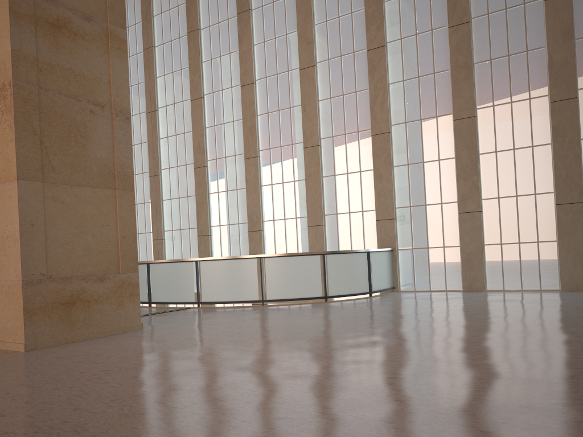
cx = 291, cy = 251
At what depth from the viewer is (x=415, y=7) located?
19.8 m

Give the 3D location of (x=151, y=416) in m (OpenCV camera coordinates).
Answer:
(-1.53, 1.79, 5.48)

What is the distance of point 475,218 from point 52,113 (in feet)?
46.9

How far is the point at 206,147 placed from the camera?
25.6 m

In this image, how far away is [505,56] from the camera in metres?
18.0

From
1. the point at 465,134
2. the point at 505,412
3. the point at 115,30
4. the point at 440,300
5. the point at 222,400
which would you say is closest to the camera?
the point at 505,412

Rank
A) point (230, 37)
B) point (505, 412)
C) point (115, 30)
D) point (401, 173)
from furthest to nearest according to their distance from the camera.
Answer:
point (230, 37) → point (401, 173) → point (115, 30) → point (505, 412)

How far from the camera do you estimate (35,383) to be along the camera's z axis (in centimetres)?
737

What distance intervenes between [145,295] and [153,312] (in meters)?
2.29

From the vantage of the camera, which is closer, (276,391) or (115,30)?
(276,391)

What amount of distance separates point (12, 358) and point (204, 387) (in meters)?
5.14

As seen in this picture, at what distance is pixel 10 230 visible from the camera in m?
10.5

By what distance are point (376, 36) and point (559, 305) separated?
1300 centimetres

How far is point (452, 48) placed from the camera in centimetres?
1889

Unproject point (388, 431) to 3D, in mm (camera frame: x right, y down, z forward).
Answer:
(896, 1659, 4652)

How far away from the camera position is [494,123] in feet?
59.9

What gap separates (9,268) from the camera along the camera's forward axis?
10505 mm

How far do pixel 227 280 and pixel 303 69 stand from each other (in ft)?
35.0

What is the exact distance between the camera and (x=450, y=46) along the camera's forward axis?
18922 millimetres

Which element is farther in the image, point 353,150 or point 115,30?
point 353,150

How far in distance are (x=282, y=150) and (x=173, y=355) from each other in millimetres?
15778

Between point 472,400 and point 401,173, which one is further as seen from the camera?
point 401,173

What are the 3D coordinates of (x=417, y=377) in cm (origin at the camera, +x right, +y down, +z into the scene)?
(164, 164, 654)
